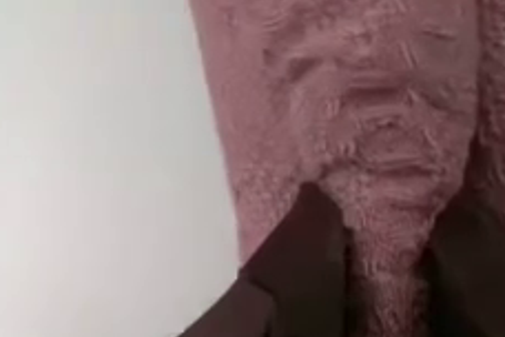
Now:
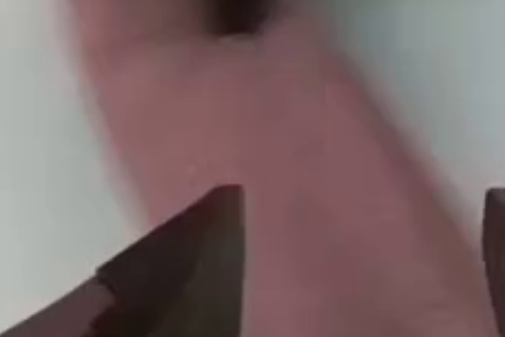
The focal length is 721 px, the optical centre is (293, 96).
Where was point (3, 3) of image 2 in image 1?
out of view
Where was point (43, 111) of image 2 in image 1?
out of view
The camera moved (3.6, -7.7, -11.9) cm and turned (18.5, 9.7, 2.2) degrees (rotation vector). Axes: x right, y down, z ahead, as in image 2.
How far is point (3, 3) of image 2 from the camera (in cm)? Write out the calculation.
In image 1: out of view, so can't triangulate
Depth by eye ≈ 30.7 cm
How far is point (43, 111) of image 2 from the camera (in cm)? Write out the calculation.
In image 1: out of view, so can't triangulate
Depth by eye ≈ 28.0 cm
